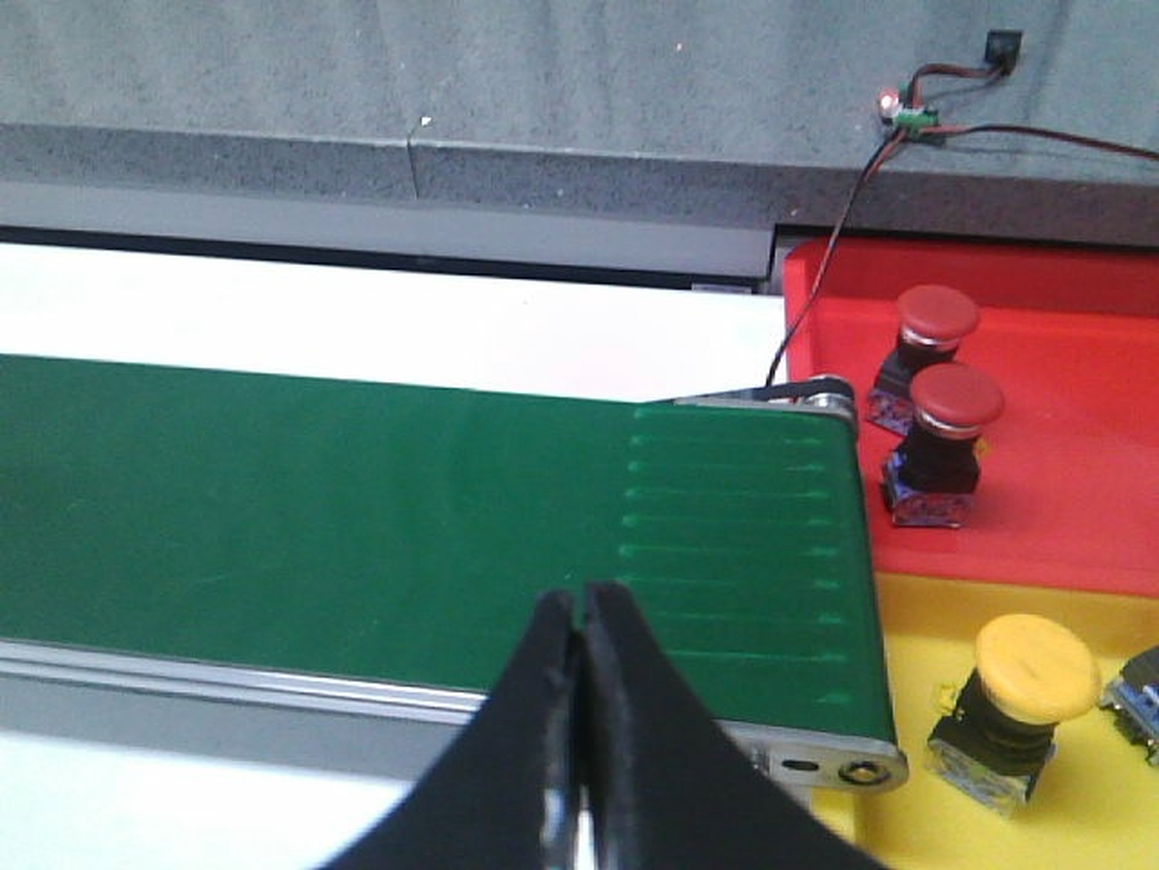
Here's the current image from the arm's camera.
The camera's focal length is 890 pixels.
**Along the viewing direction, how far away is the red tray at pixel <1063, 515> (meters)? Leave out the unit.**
0.434

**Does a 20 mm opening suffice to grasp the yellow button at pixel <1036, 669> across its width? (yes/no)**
no

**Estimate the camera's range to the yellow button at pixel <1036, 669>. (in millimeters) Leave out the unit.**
291

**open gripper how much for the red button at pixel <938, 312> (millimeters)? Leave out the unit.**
35

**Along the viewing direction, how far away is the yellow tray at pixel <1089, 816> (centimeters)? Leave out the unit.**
33.2

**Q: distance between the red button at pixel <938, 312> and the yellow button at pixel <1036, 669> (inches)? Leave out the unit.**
7.5

